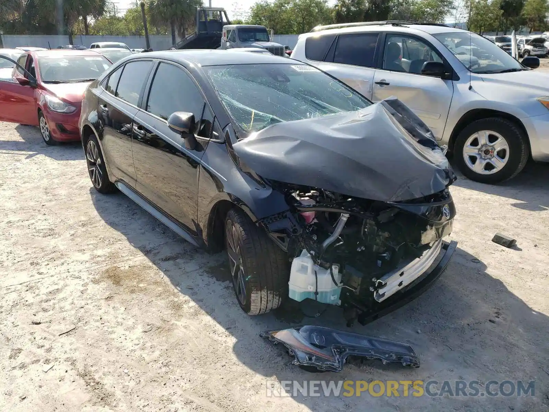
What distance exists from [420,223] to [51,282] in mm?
2877

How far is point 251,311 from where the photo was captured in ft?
9.53

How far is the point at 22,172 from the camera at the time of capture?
6395 millimetres

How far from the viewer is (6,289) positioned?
3443 millimetres

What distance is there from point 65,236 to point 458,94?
16.4 feet

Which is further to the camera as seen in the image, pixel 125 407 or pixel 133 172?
pixel 133 172

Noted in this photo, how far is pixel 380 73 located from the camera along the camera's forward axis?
6449mm

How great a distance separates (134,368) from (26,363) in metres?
0.68

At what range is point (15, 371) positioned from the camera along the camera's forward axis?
261 centimetres

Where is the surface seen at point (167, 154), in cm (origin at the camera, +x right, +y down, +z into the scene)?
(-87, -42, 358)

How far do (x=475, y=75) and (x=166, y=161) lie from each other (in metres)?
4.29

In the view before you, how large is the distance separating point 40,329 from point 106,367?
69 cm

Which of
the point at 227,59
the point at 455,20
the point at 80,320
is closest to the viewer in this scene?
the point at 80,320

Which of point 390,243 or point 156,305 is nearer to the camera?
point 390,243

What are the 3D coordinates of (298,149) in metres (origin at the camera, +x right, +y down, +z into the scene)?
(0.15, -0.35, 2.72)

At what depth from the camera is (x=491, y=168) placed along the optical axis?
18.3ft

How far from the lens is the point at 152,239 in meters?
4.27

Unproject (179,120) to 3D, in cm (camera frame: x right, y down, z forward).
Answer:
(-68, -61, 313)

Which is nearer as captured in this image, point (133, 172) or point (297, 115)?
point (297, 115)

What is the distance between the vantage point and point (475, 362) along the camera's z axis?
264 cm

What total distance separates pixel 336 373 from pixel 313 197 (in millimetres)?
1056

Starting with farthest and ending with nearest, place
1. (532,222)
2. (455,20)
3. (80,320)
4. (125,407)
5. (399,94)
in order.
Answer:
1. (455,20)
2. (399,94)
3. (532,222)
4. (80,320)
5. (125,407)

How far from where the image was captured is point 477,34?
663cm
